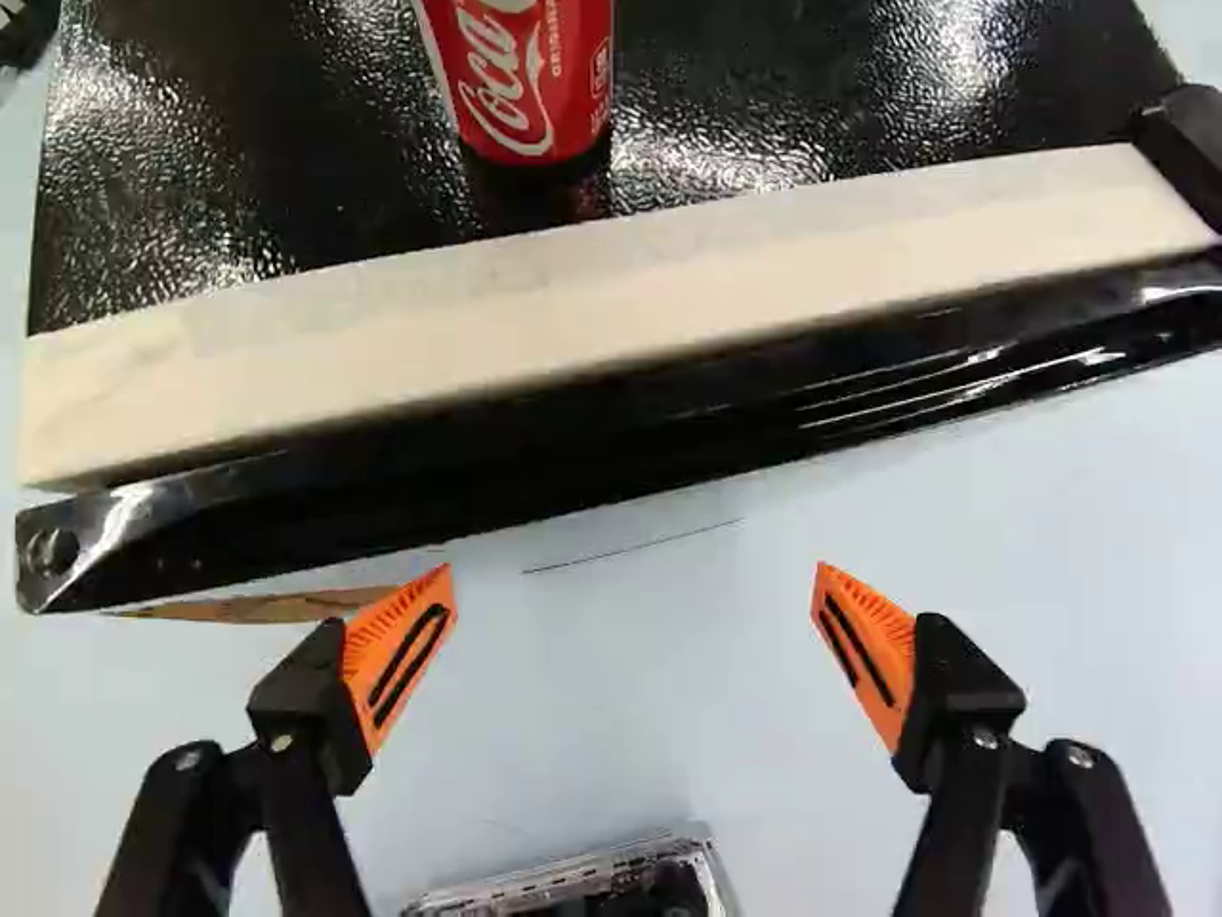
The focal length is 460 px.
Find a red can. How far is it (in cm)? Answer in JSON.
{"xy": [526, 79], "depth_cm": 13.1}
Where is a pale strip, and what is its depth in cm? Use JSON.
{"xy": [575, 316], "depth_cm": 14.8}
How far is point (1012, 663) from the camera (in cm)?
93.1
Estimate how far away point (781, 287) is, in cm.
15.4
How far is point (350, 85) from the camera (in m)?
0.165
